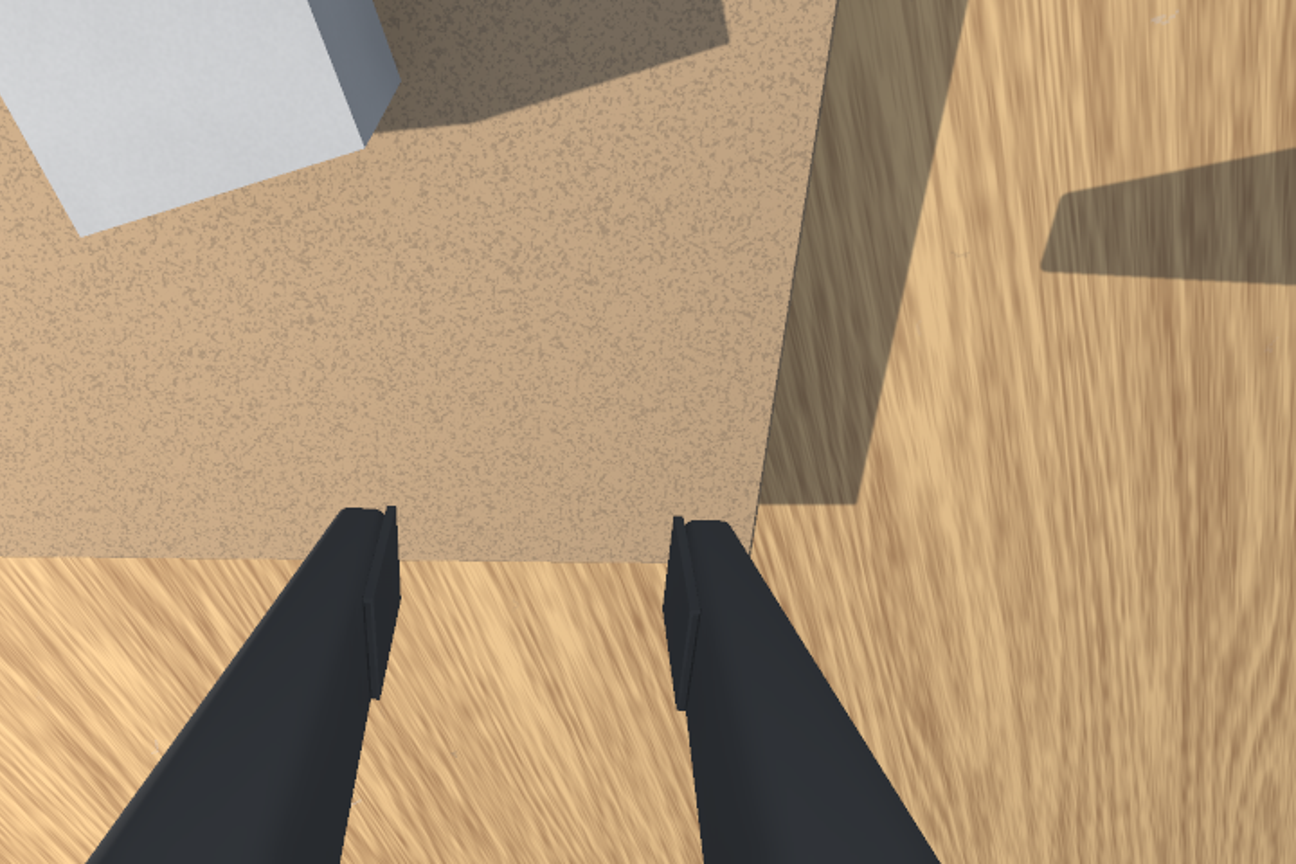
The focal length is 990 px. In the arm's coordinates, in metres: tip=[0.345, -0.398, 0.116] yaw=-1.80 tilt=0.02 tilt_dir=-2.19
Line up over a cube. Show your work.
Cube: at (180, 92)
Going straight down, the gripper lands at: (532, 319)
Gap right in the image: about -0.052 m
Gap up in the image: about 0.056 m
Image right, in the arm's axes = (cos(yaw), sin(yaw)) = (cos(-1.80), sin(-1.80)) = (-0.227, -0.974)
Image up, in the arm's axes = (-sin(yaw), cos(yaw)) = (0.974, -0.227)
Move = gap right * image right + gap up * image up = -0.052 * (-0.227, -0.974) + 0.056 * (0.974, -0.227) = (0.066, 0.038) m
Target = tip + move = (0.345, -0.398) + (0.066, 0.038) = (0.411, -0.360) m
Distance to move = sqrt(0.066^2 + 0.038^2) = 0.076 m
Lined up before the move (within 0.02 m)? 0.076 >= 0.02, so no
